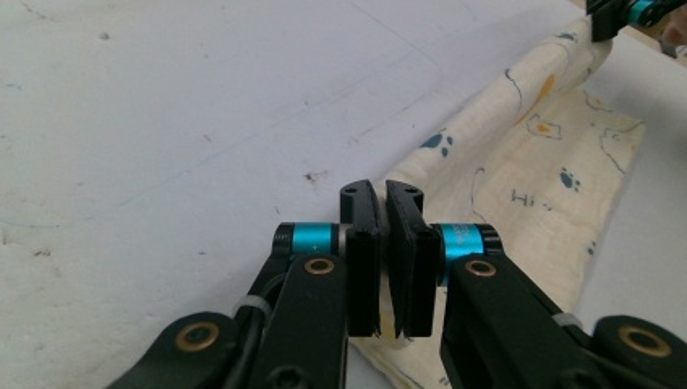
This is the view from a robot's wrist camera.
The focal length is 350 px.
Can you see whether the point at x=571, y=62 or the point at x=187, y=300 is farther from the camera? That would be the point at x=571, y=62.
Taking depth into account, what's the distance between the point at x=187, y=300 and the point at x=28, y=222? Looks like 7.1 cm.
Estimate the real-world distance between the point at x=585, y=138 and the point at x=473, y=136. Somewhere around 15.9 cm.
